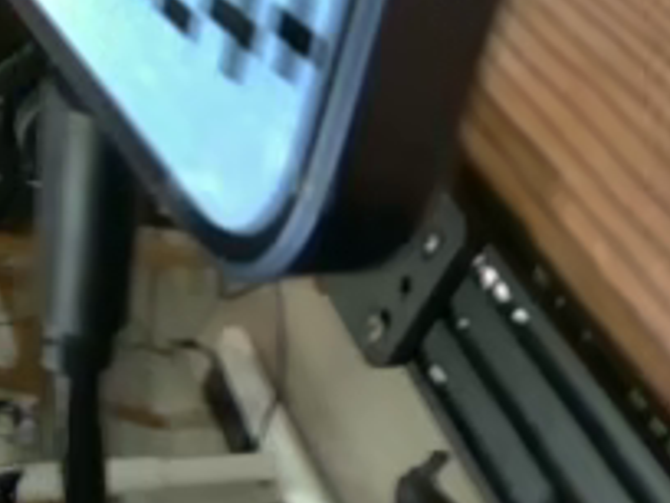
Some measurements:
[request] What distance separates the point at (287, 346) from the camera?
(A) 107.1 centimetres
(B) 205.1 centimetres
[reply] (B)
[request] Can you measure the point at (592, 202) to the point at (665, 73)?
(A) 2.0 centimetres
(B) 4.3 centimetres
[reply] (B)
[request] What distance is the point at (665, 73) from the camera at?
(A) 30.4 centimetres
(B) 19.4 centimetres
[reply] (A)
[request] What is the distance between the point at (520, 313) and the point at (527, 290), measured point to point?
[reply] 0.8 centimetres
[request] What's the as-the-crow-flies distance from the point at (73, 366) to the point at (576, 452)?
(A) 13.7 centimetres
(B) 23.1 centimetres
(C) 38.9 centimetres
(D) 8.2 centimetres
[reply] (B)
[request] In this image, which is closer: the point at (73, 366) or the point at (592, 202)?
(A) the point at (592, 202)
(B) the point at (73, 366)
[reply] (B)
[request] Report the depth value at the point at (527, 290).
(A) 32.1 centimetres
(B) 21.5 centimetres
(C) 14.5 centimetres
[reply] (A)
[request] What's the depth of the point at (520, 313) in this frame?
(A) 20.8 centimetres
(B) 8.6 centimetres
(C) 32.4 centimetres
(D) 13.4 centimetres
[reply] (C)
